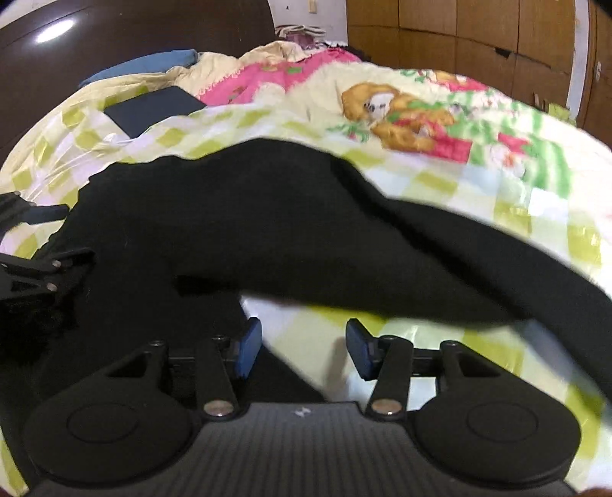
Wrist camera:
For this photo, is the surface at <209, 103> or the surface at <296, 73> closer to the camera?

The surface at <209, 103>

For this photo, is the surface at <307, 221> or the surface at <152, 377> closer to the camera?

The surface at <152, 377>

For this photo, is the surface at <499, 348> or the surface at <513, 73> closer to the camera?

The surface at <499, 348>

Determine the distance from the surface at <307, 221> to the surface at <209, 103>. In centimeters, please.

59.9 centimetres

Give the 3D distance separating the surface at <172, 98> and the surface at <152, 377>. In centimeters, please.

76.1 centimetres

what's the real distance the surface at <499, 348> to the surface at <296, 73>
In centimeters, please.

90.8 centimetres

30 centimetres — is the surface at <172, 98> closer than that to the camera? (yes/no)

No

